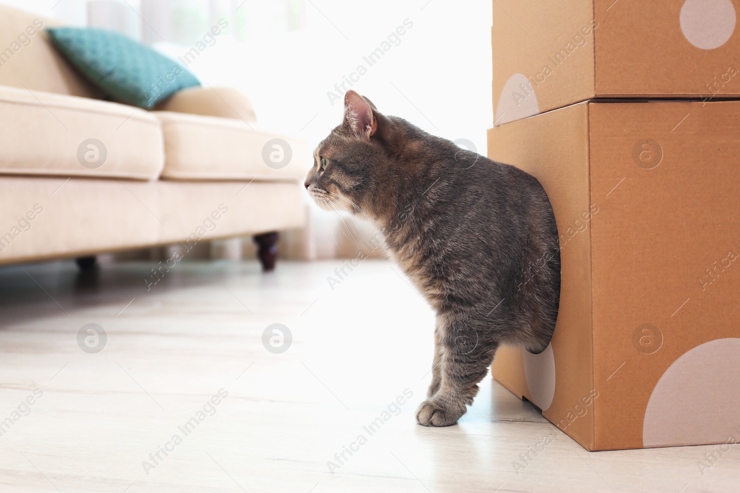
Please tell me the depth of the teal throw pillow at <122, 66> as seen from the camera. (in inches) 77.0 in from the camera.
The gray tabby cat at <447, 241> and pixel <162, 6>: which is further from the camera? I'd go with pixel <162, 6>.
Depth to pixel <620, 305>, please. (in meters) 0.815 m or so.
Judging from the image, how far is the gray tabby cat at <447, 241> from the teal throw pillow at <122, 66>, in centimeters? The distance is about 134.4 cm.
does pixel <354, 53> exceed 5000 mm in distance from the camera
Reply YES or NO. NO
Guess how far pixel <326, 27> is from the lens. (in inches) 93.4 in.
